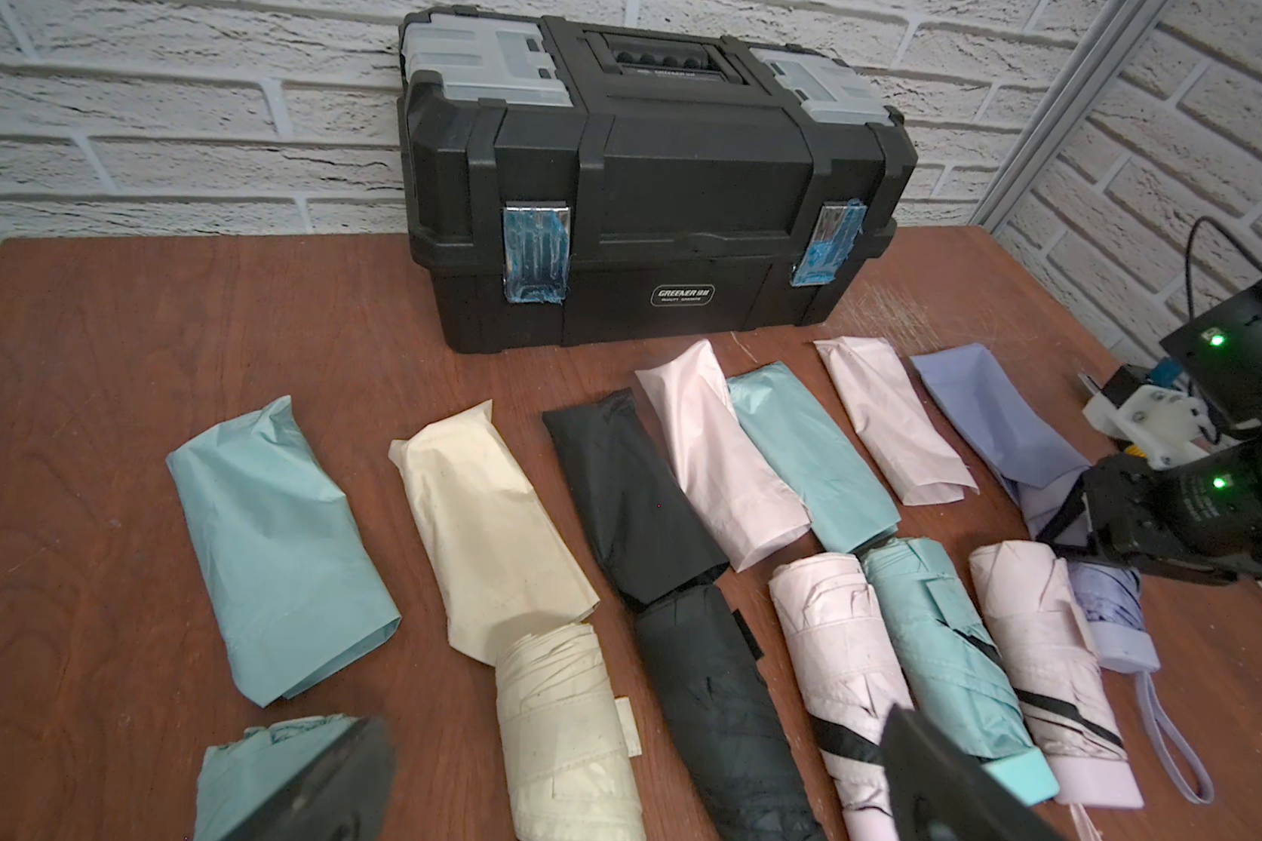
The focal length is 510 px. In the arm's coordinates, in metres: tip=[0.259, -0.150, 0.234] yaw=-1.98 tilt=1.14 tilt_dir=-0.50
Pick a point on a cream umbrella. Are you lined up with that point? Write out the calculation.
Cream umbrella: at (571, 750)
Where the gripper would land if it went straight down: (567, 809)
Error right in the picture ≈ 0.000 m
Error up in the picture ≈ 0.022 m
Picture right, in the arm's axes = (cos(yaw), sin(yaw)) = (cos(-1.98), sin(-1.98)) = (-0.398, -0.917)
Picture up, in the arm's axes = (-sin(yaw), cos(yaw)) = (0.917, -0.398)
Move = error right · picture right + error up · picture up = 0.000 · (-0.398, -0.917) + 0.022 · (0.917, -0.398) = (0.020, -0.009) m
Goal = tip + move = (0.259, -0.150) + (0.020, -0.009) = (0.279, -0.159) m
Length of the move = √(0.020² + (-0.009)²) = 0.022 m
Lined up (within 0.02 m)? 0.022 ≥ 0.02, so no
